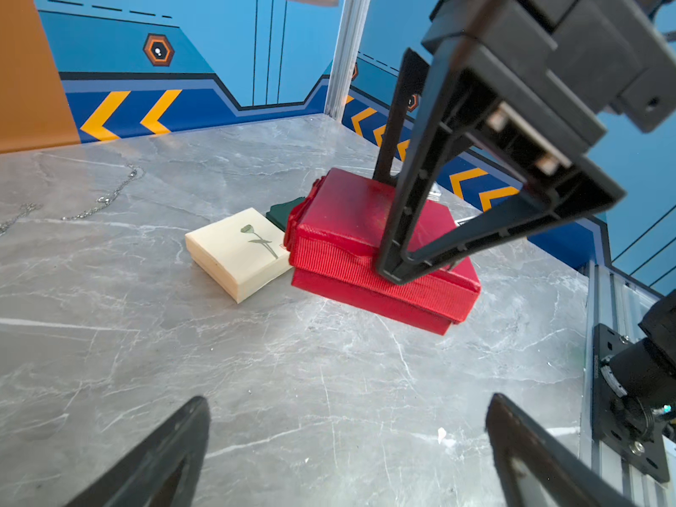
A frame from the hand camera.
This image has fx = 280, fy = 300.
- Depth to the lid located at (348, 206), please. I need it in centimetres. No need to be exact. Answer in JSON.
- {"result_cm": 14}
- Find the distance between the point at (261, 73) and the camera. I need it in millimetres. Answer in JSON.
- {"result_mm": 626}
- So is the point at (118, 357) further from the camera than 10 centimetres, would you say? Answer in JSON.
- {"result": true}
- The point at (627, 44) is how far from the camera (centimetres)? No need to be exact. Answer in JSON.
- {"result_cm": 7}
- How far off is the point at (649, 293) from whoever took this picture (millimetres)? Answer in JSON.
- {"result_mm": 541}
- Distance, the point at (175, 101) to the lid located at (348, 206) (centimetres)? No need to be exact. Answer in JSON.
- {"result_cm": 54}
